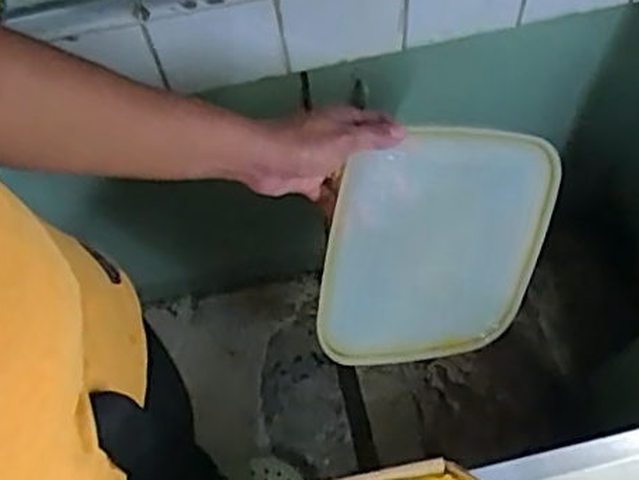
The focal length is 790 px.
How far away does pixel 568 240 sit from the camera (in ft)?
4.287

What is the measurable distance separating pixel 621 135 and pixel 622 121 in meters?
0.026

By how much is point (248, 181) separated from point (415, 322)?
214 mm

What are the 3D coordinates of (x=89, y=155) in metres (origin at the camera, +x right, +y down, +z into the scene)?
(-0.148, -0.055, 0.513)

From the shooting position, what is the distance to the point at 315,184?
2.072ft

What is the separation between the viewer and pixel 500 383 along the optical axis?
55.41 inches

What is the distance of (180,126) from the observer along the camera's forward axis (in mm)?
525

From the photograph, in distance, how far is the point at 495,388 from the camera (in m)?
1.412

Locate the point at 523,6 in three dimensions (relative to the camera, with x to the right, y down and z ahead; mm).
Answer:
(193, -221, 746)

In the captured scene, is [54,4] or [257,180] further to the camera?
[54,4]

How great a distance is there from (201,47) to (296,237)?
0.619 m

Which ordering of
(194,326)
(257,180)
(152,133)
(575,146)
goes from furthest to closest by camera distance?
(194,326) → (575,146) → (257,180) → (152,133)

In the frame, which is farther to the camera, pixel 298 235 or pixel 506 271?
pixel 298 235

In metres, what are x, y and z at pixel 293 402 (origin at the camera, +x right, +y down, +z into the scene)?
(-0.043, 0.278, 1.351)

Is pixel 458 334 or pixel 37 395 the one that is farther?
pixel 458 334

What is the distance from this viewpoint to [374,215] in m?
0.647

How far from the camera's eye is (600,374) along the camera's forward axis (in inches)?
52.07

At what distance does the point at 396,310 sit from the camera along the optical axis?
2.252ft

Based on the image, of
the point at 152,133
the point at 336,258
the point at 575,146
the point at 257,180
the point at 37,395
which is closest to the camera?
the point at 37,395

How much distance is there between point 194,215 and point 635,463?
0.868 metres

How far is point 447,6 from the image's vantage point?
71.8 centimetres

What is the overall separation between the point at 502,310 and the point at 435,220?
128mm

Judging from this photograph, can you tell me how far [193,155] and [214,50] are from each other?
182 mm
